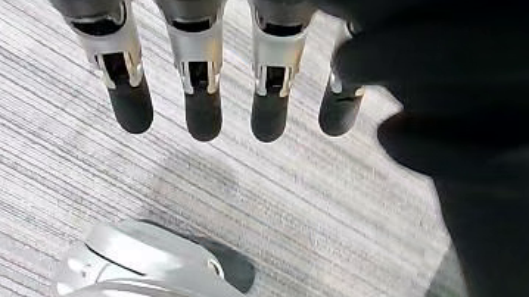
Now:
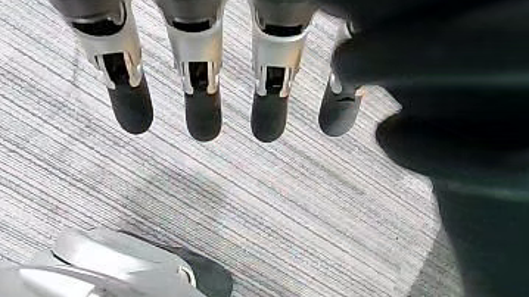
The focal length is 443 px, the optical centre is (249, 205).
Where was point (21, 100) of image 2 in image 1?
[43, 92]
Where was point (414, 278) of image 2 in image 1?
[439, 264]
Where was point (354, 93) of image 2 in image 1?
on the gripper
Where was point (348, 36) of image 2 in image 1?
on the gripper
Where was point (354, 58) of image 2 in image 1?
on the gripper
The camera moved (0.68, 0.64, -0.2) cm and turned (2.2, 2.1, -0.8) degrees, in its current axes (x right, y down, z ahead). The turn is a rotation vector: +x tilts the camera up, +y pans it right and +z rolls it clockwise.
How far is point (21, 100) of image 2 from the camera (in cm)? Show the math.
Same point in image 1: (43, 92)
Lens distortion: small
Corrected for the turn = (43, 92) rotated by (-2.2, -2.1, 0.8) degrees = (26, 105)
Disparity in x = 26 - 21 = 5 px, too small to triangulate
Estimated depth ≈ 53.2 cm
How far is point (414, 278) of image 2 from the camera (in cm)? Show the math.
Same point in image 1: (439, 264)
Lens distortion: small
Corrected for the turn = (439, 264) rotated by (-2.2, -2.1, 0.8) degrees = (420, 283)
Disparity in x = 420 - 414 = 6 px, too small to triangulate
Estimated depth ≈ 66.7 cm
